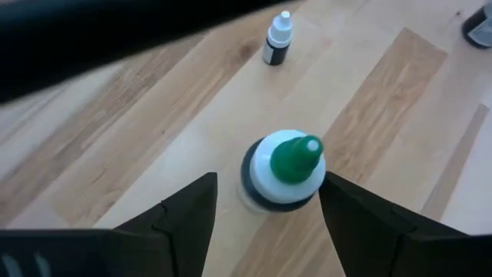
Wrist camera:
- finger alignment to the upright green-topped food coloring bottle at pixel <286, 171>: Right by 3 mm, up by 16 mm.
